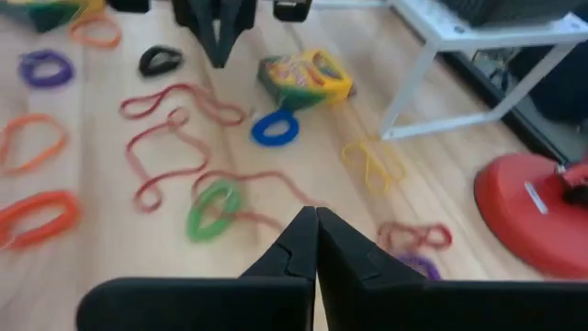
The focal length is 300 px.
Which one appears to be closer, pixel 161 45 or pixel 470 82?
pixel 161 45

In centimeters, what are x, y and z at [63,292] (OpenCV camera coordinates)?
(-16.5, 8.9, 21.2)

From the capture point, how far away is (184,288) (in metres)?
0.034

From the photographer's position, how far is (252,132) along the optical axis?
32.2cm

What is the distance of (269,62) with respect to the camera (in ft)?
1.184

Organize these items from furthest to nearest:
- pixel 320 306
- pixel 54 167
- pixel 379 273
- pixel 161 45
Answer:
pixel 161 45 → pixel 54 167 → pixel 320 306 → pixel 379 273

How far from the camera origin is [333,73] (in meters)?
0.373

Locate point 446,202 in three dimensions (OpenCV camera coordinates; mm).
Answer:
(168, 37, 324)

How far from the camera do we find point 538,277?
292 millimetres

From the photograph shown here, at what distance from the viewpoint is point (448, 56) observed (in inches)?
19.22

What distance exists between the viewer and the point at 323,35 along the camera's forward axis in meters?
0.471

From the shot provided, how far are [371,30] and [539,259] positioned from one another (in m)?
0.407

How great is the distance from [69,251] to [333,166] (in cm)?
24.6

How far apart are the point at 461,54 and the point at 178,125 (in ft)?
1.468

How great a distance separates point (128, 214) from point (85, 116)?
126 mm

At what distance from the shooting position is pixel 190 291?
34 mm

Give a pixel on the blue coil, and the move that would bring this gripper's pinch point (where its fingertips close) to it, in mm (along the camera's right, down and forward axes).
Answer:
[275, 129], offset (-30, -63, 227)

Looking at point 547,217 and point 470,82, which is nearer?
point 547,217
